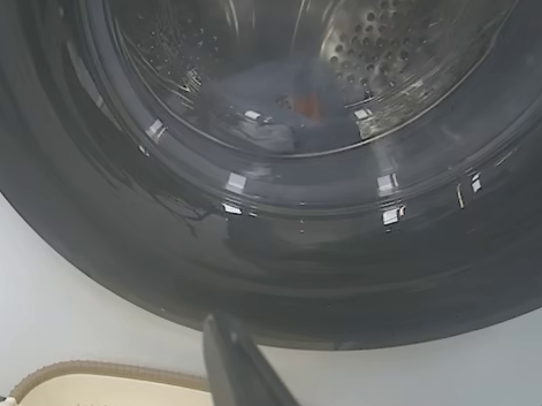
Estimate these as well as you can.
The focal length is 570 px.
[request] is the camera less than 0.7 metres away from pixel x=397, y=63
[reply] yep
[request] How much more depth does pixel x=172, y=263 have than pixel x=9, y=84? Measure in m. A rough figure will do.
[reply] That's about 0.06 metres.
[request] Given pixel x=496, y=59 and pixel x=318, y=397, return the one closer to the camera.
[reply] Pixel x=496, y=59 is closest.
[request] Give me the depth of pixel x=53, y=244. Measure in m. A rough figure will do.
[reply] It's about 0.37 metres away.
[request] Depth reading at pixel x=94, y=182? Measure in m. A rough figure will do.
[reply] Somewhere near 0.36 metres.
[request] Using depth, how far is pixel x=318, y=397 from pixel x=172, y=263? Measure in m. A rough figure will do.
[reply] Looks like 0.21 metres.
